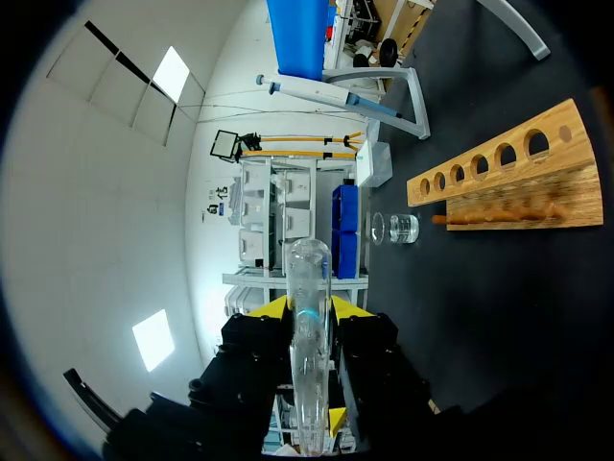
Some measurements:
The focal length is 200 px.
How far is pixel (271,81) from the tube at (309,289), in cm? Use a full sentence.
Measured point to point, pixel (271,81) and the tube at (309,289) are 29 cm apart.
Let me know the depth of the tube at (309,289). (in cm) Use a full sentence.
The picture puts the tube at (309,289) at a depth of 10 cm.
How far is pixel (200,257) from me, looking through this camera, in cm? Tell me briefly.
The camera is separated from pixel (200,257) by 234 cm.
